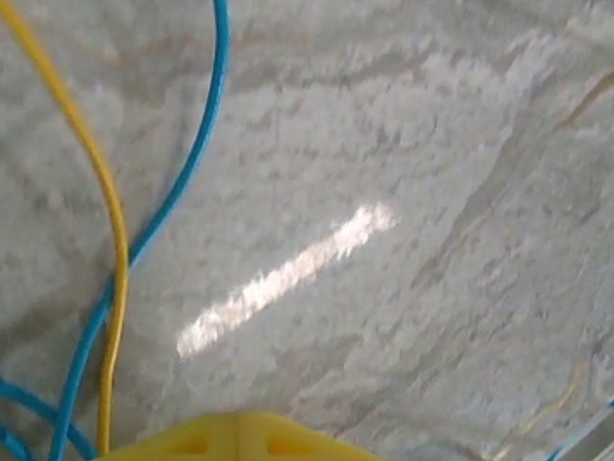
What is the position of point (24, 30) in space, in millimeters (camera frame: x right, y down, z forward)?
(-41, -29, 93)

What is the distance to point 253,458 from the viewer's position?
0.077 m

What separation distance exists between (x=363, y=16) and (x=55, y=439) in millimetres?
87

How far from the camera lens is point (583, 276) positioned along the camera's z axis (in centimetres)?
15.3

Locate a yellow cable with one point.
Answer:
(116, 281)

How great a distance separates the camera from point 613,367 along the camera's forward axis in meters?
0.161

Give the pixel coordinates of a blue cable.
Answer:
(221, 42)

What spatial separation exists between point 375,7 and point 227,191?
0.043 metres

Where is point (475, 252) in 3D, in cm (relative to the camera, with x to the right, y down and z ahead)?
(3.3, 0.4, 13.8)

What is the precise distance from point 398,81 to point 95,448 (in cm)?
8.2

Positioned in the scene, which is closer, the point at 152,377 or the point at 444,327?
the point at 152,377

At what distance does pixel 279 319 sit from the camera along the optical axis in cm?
11.9

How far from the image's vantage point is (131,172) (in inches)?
4.05

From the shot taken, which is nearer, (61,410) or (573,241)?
(61,410)

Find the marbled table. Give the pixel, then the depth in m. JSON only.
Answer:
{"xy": [442, 42], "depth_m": 0.128}

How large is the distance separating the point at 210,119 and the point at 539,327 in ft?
0.278

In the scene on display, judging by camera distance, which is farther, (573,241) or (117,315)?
(573,241)

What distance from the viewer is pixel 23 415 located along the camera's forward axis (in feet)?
0.327

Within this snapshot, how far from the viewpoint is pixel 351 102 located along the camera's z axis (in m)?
0.120

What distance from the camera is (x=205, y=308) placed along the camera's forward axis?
112 mm
